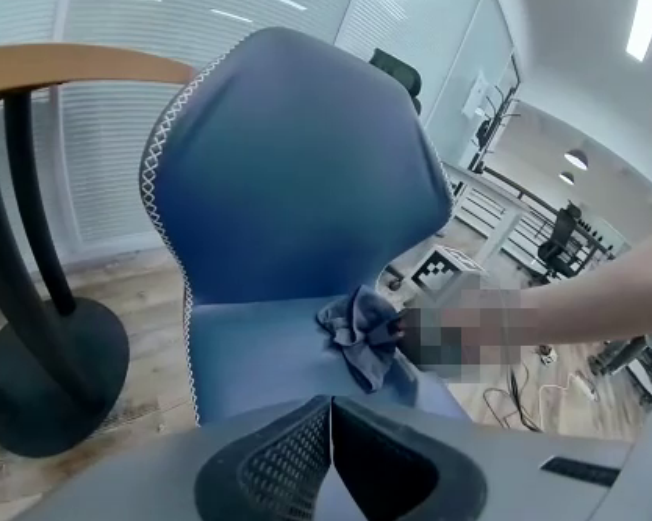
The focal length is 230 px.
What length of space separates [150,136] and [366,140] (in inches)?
10.29

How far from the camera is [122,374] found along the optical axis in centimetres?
50.0

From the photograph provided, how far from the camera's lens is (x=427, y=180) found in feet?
1.24

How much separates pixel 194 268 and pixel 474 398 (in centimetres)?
116.6

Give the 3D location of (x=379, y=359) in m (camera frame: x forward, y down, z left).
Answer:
(0.348, 0.155, -0.085)

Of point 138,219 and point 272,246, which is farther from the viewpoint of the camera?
point 138,219

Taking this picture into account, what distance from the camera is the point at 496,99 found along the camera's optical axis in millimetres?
1902

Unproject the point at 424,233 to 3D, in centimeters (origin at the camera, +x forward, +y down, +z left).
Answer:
(41.9, -5.1, -18.2)

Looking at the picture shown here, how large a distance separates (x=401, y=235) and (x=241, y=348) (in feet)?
1.04

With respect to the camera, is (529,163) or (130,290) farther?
(529,163)

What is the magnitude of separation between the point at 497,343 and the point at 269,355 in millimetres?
291

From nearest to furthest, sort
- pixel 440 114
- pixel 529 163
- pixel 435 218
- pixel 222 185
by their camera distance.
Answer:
1. pixel 222 185
2. pixel 435 218
3. pixel 440 114
4. pixel 529 163

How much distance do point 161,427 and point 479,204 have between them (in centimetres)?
430.0

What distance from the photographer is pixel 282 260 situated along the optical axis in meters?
0.34

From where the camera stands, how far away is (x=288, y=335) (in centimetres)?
34.1

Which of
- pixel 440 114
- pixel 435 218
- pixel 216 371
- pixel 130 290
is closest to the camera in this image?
pixel 216 371

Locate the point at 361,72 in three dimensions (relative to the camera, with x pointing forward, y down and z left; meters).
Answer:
(0.287, -0.264, -0.050)

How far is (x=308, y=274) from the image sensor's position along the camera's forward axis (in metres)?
0.38

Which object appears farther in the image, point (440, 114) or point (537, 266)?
point (537, 266)

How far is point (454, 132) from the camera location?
1967 millimetres

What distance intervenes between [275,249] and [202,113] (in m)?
0.19

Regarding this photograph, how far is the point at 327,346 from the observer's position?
0.35 metres

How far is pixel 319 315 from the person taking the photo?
39.0 cm
